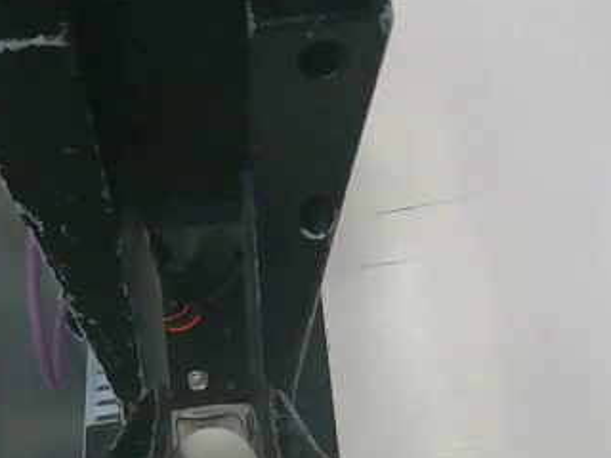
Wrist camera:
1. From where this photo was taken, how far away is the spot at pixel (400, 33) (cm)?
The camera is 62.0 centimetres from the spot at pixel (400, 33).
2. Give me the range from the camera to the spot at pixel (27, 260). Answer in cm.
Close to 55.7 centimetres.
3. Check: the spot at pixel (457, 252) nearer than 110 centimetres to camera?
yes
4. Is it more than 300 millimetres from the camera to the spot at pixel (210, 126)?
no
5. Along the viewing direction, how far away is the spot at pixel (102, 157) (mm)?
About 131 millimetres.
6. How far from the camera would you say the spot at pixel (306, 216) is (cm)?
Depth: 14.4 centimetres.
